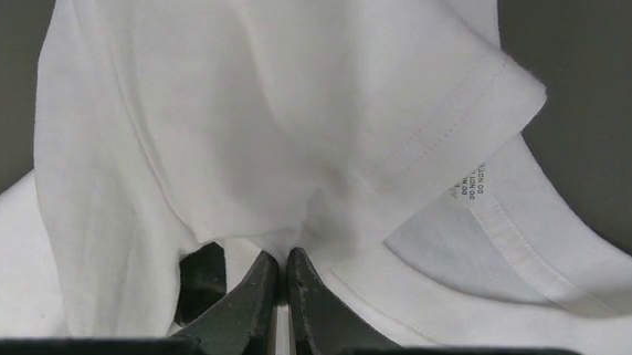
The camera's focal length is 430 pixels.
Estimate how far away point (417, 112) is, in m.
0.138
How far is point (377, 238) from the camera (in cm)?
15.8
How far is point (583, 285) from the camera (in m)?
0.161
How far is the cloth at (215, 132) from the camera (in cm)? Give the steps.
Actual span ≈ 16.3 cm
Edge pixels: (37, 132), (517, 132)
Span in the image = 517 - 37 = 480 px
Distance = focal length × actual span / span in the image = 430 × 16.3 / 480 = 14.6 cm
